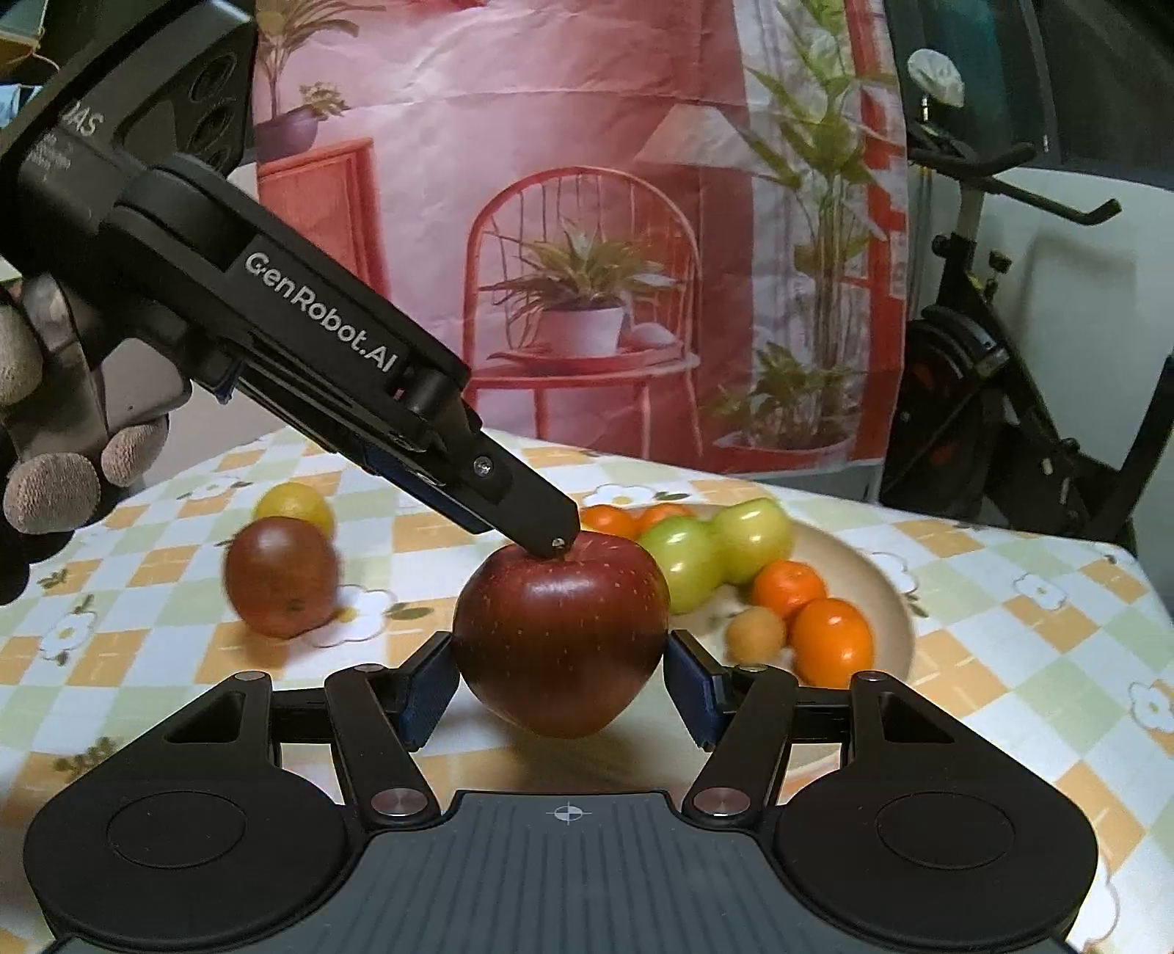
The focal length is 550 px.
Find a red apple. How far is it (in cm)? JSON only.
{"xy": [556, 643], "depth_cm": 11.8}
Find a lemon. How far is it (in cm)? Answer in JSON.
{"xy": [291, 498], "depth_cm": 31.1}
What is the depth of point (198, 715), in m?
0.069
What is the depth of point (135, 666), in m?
0.240
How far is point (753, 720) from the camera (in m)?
0.076
